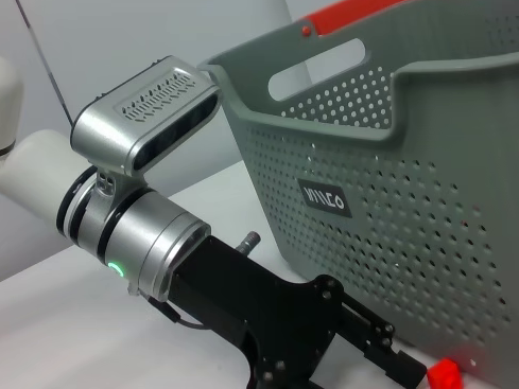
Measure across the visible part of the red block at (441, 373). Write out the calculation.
True size ≈ 1.9 cm
Endpoints: (427, 373), (461, 373)
Apparent size = 461 - 427 = 34 px
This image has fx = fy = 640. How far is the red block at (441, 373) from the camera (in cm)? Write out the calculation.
Distance = focal length * true size / apparent size = 640 * 1.9 / 34 = 35.8 cm
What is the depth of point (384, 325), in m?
0.391
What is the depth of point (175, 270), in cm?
40.0
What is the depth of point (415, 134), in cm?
30.7
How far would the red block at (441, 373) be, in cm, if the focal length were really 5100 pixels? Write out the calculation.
Distance = focal length * true size / apparent size = 5100 * 1.9 / 34 = 285.0 cm
